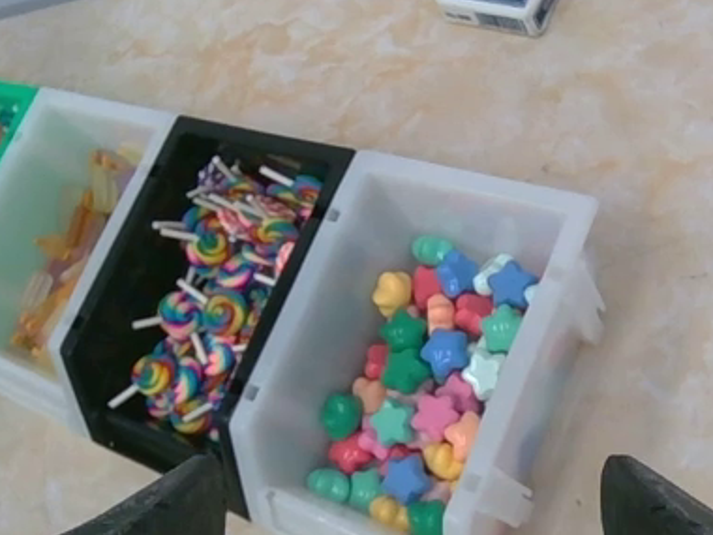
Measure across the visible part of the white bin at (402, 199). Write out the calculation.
Actual span ~ 13.1 cm
Opposite edges: (287, 300), (549, 422)
Span in pixels = sqrt((549 - 287)**2 + (422 - 300)**2) = 289 px
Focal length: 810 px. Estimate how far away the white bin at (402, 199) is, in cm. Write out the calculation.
Depth = focal length * actual span / span in pixels = 810 * 13.1 / 289 = 36.7 cm
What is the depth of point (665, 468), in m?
0.359
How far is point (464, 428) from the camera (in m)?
0.371
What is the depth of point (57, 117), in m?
0.491
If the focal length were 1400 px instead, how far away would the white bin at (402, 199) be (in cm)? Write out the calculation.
Depth = focal length * actual span / span in pixels = 1400 * 13.1 / 289 = 63.5 cm
